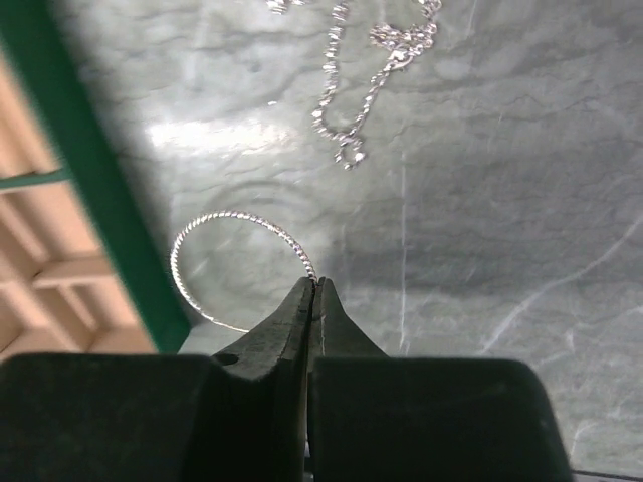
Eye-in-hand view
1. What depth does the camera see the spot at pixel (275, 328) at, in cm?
9.5 cm
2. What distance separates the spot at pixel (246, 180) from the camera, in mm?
144 mm
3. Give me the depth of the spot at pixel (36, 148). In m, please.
0.127 m
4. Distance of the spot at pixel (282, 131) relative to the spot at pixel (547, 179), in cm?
8.9 cm
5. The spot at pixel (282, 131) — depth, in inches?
5.2 in
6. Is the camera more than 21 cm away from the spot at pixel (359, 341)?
no
